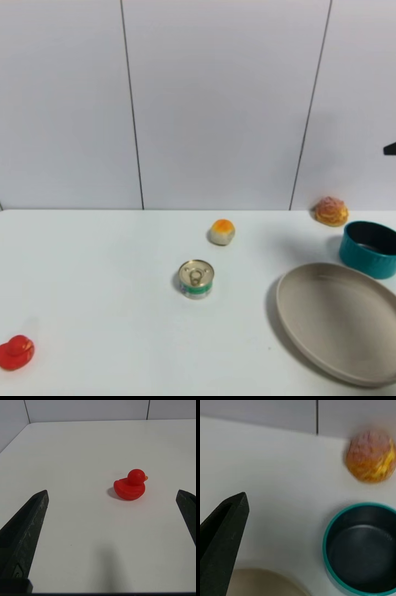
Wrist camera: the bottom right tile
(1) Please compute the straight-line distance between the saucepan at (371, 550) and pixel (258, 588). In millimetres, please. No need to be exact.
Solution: 156 millimetres
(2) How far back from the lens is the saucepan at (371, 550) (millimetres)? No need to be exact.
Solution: 396 millimetres
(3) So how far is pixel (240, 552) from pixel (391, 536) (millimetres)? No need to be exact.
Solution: 205 millimetres
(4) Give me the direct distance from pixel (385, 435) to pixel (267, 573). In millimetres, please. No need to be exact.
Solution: 254 millimetres
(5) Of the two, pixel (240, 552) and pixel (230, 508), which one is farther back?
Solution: pixel (240, 552)
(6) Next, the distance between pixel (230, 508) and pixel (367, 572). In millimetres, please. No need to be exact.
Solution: 305 millimetres
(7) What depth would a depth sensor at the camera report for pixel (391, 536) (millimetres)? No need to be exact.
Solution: 397 millimetres
